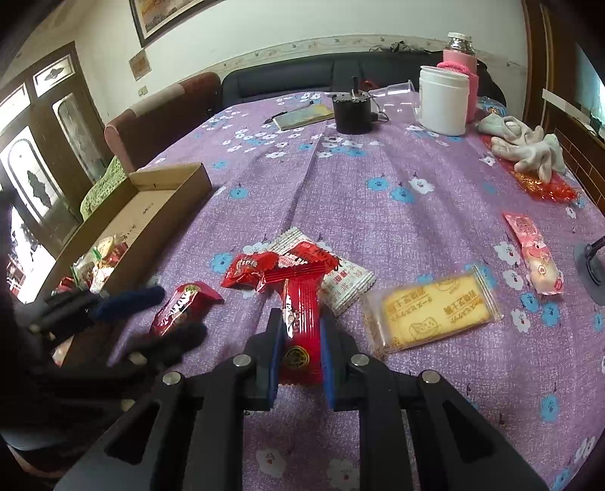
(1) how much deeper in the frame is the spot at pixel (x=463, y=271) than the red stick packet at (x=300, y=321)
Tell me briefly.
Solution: 1.1 inches behind.
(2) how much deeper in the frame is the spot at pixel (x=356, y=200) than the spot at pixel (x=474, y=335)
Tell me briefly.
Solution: 3.8 inches behind.
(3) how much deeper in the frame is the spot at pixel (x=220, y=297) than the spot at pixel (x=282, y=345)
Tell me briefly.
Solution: 2.5 inches behind.
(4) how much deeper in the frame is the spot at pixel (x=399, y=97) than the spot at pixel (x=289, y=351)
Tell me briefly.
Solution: 7.5 inches behind.
